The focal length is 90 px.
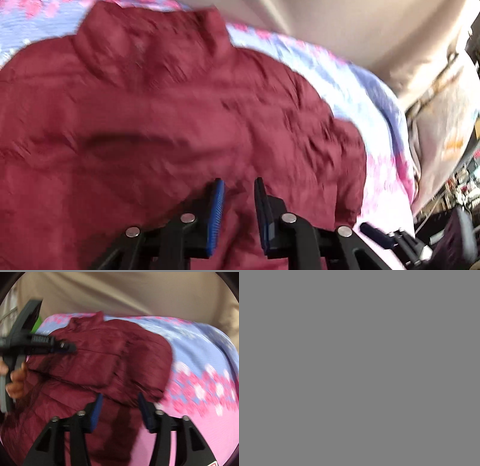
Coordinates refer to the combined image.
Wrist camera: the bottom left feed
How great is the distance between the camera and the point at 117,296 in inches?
10.63

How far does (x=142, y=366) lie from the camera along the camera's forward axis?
0.481 feet

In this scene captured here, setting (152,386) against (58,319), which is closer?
(152,386)

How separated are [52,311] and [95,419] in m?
0.619

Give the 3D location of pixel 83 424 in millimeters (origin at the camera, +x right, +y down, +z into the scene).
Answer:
(-29, 43, 62)

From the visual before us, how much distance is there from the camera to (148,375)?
0.138m

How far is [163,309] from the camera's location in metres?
0.258

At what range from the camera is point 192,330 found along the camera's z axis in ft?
0.751

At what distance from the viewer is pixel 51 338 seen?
0.414 feet

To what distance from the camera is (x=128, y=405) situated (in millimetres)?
134

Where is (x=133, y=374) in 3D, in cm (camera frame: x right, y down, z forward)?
(2.3, 0.4, 14.8)

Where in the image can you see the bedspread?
(201, 355)

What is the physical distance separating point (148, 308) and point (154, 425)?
0.370 m

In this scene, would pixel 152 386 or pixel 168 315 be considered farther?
pixel 168 315

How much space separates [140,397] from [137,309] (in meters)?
0.347

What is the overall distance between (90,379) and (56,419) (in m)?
0.090

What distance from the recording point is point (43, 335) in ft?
0.367

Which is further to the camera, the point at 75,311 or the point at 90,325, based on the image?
the point at 75,311
